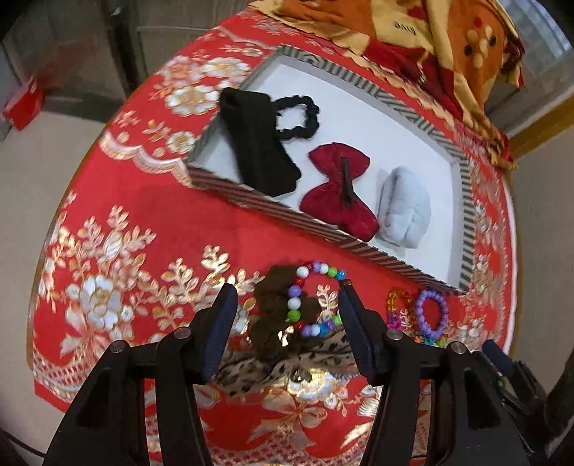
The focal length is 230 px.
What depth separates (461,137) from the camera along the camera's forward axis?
0.36 metres

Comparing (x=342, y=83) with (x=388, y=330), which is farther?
(x=342, y=83)

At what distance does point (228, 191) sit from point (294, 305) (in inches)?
4.15

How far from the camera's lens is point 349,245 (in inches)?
7.79

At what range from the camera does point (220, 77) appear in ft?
0.77

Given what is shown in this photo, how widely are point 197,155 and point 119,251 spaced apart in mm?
110

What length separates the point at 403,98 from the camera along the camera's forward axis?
327 millimetres

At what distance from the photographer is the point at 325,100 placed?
10.25 inches

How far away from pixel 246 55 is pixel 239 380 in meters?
0.38

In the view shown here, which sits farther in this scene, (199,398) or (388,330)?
(199,398)

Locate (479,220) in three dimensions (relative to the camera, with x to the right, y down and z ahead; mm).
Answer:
(343, -25, 303)

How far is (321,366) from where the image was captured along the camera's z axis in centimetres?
16.7

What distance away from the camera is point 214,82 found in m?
0.23

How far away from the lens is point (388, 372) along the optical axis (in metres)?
0.06

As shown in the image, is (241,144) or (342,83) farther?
(342,83)

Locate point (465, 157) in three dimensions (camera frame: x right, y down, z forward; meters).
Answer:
(0.288, -0.124, 0.272)

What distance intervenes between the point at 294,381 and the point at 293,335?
0.05 meters
